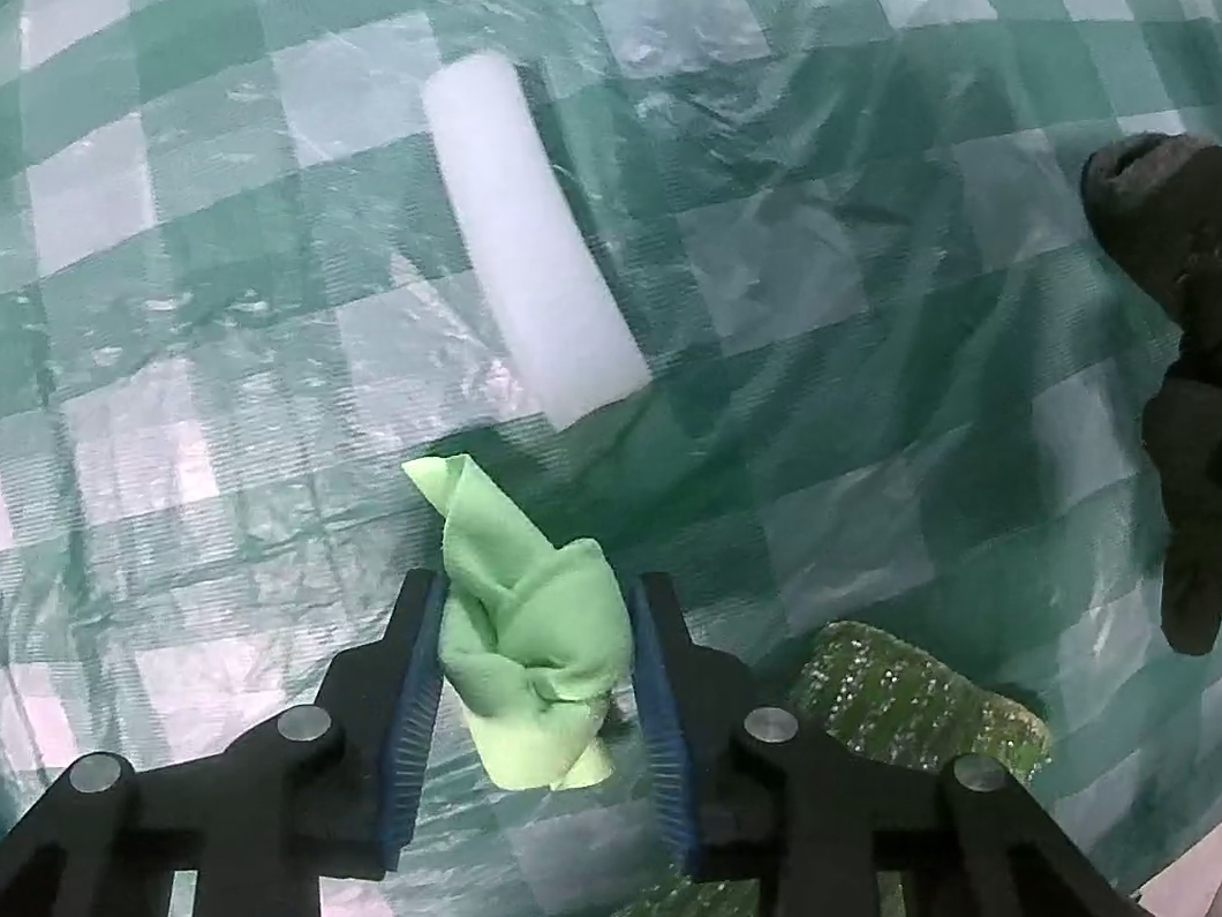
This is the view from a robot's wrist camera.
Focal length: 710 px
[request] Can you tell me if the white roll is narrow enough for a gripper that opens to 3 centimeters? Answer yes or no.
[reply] Yes.
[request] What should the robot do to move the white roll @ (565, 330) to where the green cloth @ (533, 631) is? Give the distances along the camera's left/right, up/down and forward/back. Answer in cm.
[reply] Left: 0.6 centimeters, down: 4.9 centimeters and back: 1.6 centimeters.
